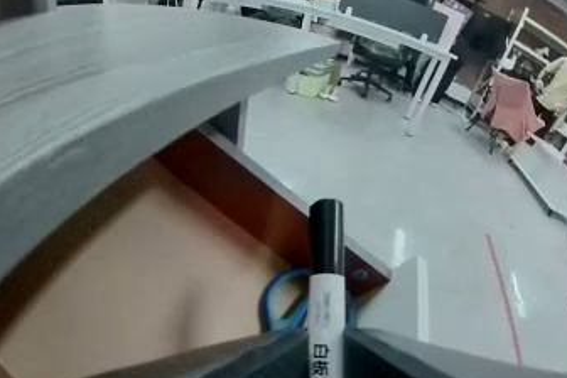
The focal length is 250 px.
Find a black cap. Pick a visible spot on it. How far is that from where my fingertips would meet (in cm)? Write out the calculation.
Where the fingertips would meet: pixel (338, 326), depth ≈ 11.0 cm
Black cap: pixel (326, 213), depth ≈ 11.5 cm
Ahead = object depth - fingertip depth = 11.5 - 11.0 = 0.5 cm
Right of the fingertips ≈ -0.6 cm
Down from the fingertips ≈ -5.2 cm
Straight-line distance = √(ahead² + right² + down²) = √(0.5² + (-0.6)² + (-5.2)²) = 5.3 cm
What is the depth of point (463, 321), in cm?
87.1
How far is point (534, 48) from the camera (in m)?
2.55
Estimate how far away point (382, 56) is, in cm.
232.0
